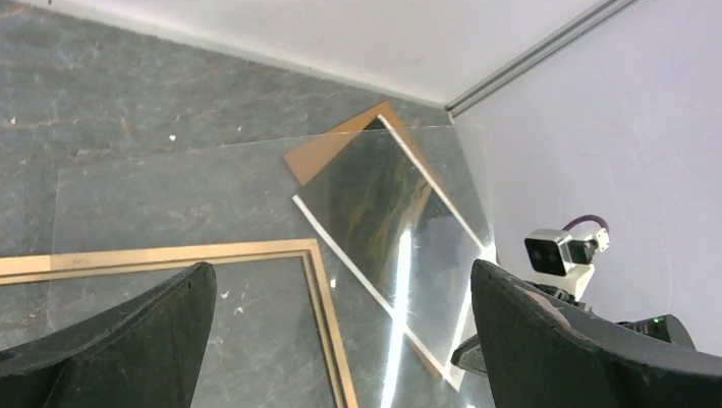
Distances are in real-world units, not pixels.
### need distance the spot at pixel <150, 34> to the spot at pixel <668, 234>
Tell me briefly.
About 843 millimetres, straight-line.

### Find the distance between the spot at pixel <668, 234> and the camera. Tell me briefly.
Approximately 732 millimetres.

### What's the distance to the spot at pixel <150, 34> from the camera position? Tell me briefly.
Close to 567 millimetres.

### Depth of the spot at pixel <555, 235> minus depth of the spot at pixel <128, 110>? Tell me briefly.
Around -66 millimetres, I think.

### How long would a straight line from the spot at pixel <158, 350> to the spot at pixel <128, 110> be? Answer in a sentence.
The distance is about 487 millimetres.

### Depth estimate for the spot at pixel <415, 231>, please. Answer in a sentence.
The depth is 760 millimetres.

